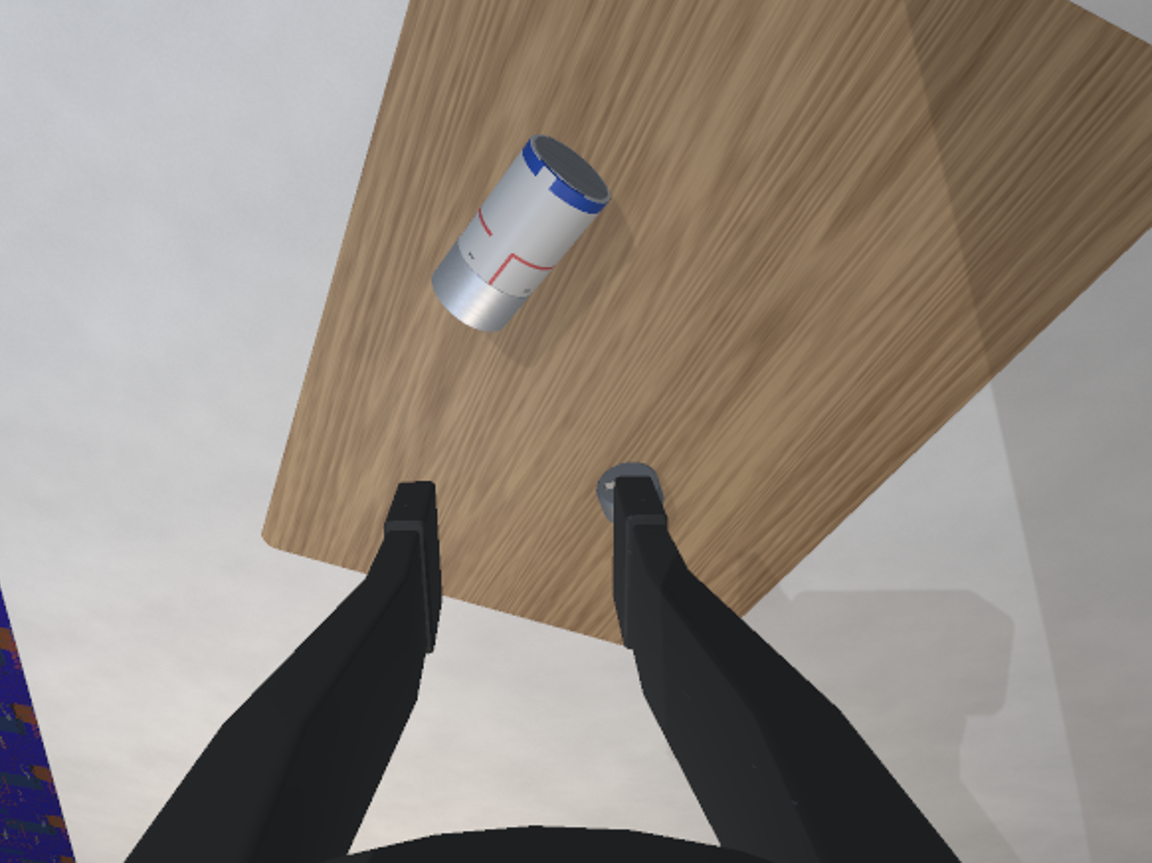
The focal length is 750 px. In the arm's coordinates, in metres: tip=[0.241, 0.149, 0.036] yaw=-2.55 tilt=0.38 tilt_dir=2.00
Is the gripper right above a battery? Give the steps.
Battery: pixel (519, 234)
Where the gripper would land: (541, 258)
Offset right in the picture ≈ -0.005 m
Offset up in the picture ≈ 0.021 m
Picture right, in the arm's axes = (cos(yaw), sin(yaw)) = (cos(-2.55), sin(-2.55)) = (-0.830, -0.558)
Picture up, in the arm's axes = (-sin(yaw), cos(yaw)) = (0.558, -0.830)
Move = offset right × picture right + offset up × picture up = -0.005 × (-0.830, -0.558) + 0.021 × (0.558, -0.830) = (0.016, -0.015) m
Goal = tip + move = (0.241, 0.149) + (0.016, -0.015) = (0.257, 0.134) m
Distance to move = √(0.016² + (-0.015)²) = 0.022 m
Lined up (within 0.02 m)? 0.022 ≥ 0.02, so no
